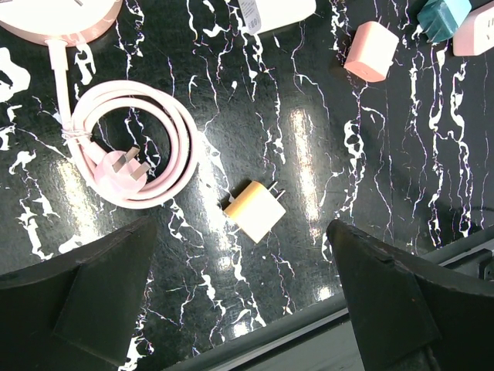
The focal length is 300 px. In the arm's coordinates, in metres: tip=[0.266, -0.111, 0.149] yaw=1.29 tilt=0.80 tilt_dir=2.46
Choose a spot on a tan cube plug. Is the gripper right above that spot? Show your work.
Tan cube plug: pixel (256, 210)
Where the gripper would land: (189, 188)
Error right in the picture ≈ 0.056 m
Error up in the picture ≈ -0.019 m
Picture right, in the arm's axes = (cos(yaw), sin(yaw)) = (cos(1.29), sin(1.29)) = (0.277, 0.961)
Picture up, in the arm's axes = (-sin(yaw), cos(yaw)) = (-0.961, 0.277)
Move = error right · picture right + error up · picture up = 0.056 · (0.277, 0.961) + (-0.019) · (-0.961, 0.277) = (0.034, 0.049) m
Target = tip + move = (0.266, -0.111) + (0.034, 0.049) = (0.300, -0.062) m
Length of the move = √(0.034² + 0.049²) = 0.060 m
Lined up (within 0.02 m)? 0.060 ≥ 0.02, so no
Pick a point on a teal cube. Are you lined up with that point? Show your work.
Teal cube: pixel (441, 17)
Where the gripper would land: (189, 188)
Error right in the picture ≈ 0.266 m
Error up in the picture ≈ 0.178 m
Picture right, in the arm's axes = (cos(yaw), sin(yaw)) = (cos(1.29), sin(1.29)) = (0.277, 0.961)
Picture up, in the arm's axes = (-sin(yaw), cos(yaw)) = (-0.961, 0.277)
Move = error right · picture right + error up · picture up = 0.266 · (0.277, 0.961) + 0.178 · (-0.961, 0.277) = (-0.097, 0.305) m
Target = tip + move = (0.266, -0.111) + (-0.097, 0.305) = (0.169, 0.194) m
Length of the move = √((-0.097)² + 0.305²) = 0.320 m
Lined up (within 0.02 m)? 0.320 ≥ 0.02, so no
